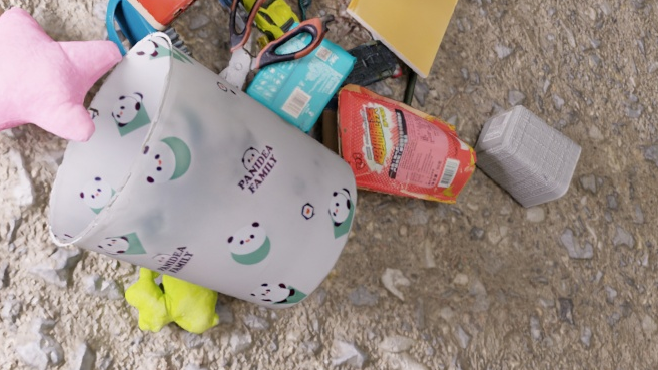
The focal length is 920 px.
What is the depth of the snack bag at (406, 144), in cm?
115.9
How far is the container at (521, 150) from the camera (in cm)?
127.6
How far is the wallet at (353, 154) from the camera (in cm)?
115.9
